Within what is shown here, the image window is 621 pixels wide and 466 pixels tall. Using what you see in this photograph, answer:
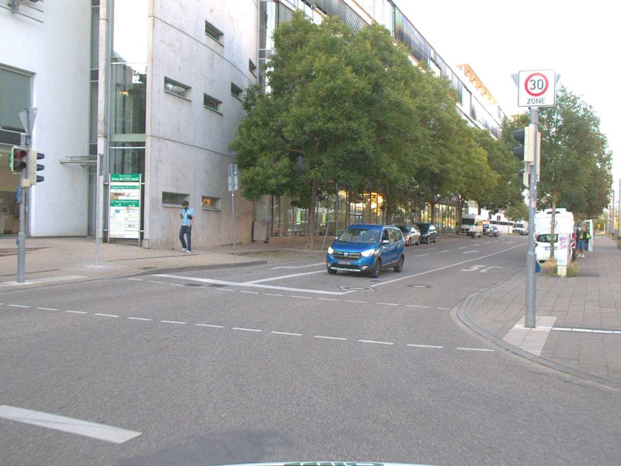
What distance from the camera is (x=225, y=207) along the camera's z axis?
2996 cm

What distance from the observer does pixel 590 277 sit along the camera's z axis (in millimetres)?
22609

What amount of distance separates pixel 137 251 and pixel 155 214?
1747 millimetres

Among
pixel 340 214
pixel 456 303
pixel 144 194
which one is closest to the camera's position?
pixel 456 303

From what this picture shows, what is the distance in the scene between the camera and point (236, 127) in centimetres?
3143

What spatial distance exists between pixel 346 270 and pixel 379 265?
3.76 feet

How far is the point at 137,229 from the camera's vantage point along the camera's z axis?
79.2ft

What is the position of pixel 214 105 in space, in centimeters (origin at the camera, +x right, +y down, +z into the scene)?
(-517, -656, 3377)

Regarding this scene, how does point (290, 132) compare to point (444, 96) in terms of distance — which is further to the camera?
point (444, 96)

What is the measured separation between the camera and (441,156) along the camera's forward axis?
1542 inches

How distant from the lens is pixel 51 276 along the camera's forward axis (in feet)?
55.1

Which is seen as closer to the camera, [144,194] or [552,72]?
[552,72]

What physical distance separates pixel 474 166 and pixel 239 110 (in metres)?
27.4

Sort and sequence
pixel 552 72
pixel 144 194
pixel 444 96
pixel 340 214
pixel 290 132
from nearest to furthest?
pixel 552 72 → pixel 144 194 → pixel 290 132 → pixel 444 96 → pixel 340 214

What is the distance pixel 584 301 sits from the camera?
14.8 m

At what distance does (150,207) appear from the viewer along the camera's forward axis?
23.9 m

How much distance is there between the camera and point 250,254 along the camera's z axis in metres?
27.8

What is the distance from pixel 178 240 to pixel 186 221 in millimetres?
1448

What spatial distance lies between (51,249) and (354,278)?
10376mm

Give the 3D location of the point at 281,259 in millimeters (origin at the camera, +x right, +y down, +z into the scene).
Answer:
(-1276, 1094, 27494)

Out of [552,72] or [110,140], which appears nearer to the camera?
[552,72]

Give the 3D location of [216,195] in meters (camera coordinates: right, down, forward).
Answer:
(-4.35, -1.68, 28.96)

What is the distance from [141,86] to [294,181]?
7.98 metres
